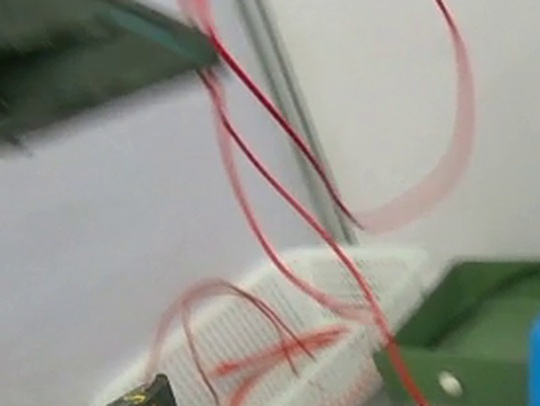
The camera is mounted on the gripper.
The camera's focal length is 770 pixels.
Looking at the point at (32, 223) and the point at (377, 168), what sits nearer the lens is the point at (32, 223).
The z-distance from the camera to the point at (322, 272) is 1.000 meters.
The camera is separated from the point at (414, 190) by 0.973 meters.
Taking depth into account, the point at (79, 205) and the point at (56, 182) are 0.035 meters apart.
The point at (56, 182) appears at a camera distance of 0.850 meters.
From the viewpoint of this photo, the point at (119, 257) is 0.893 meters away.
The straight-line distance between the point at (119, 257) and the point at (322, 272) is 0.258 meters.
